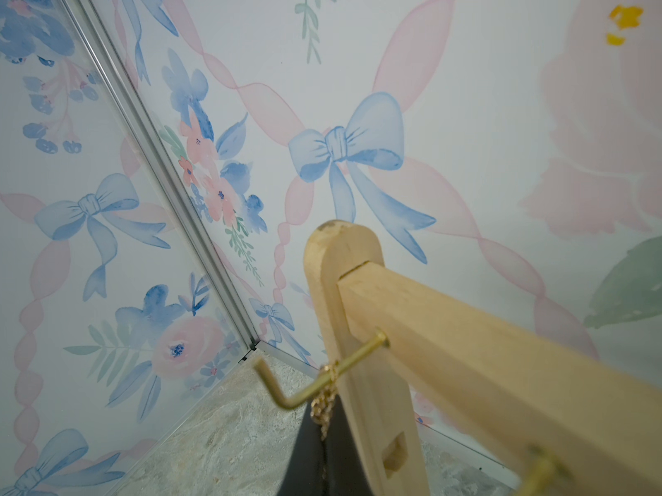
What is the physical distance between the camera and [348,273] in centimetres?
9.0

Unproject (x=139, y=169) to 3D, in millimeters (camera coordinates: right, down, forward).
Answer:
(-351, -134, 505)

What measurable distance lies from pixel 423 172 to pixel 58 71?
55.9 centimetres

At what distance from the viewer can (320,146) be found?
29.1cm

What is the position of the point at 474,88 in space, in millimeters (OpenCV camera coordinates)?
(97, -101, 190)

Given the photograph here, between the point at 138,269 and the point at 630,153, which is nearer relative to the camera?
the point at 630,153

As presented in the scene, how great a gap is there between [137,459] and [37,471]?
5.77 inches

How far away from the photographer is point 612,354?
21.5 cm

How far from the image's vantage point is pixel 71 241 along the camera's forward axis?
1.455 ft

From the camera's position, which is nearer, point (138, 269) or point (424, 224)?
point (424, 224)

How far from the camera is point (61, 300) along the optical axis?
43.9 centimetres

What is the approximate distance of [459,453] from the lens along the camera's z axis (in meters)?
0.353

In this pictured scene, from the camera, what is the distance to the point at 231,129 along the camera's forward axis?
367 mm

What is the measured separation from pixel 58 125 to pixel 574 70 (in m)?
0.622

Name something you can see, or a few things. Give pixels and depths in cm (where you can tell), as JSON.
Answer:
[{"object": "brass hook", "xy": [352, 360]}, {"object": "top bar", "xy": [507, 377], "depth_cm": 4.9}, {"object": "gold necklace", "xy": [321, 406]}]

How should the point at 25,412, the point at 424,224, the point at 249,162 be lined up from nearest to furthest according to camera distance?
the point at 424,224
the point at 249,162
the point at 25,412

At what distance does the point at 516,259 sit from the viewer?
22.6 centimetres

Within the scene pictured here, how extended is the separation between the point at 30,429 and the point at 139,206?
0.363 metres
